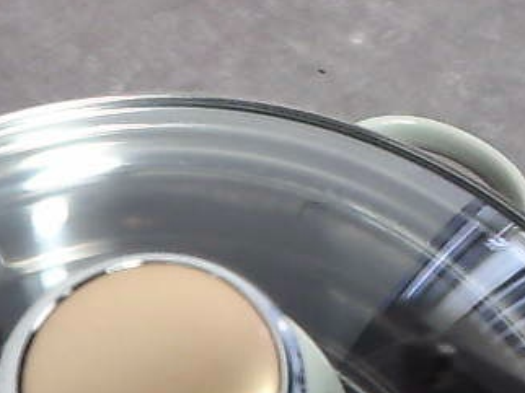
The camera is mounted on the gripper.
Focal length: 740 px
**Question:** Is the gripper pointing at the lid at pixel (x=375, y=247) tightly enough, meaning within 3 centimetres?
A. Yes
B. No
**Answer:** B

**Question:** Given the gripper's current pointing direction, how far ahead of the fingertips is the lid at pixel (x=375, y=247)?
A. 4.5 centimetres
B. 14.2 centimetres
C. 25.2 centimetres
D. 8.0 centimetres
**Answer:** D

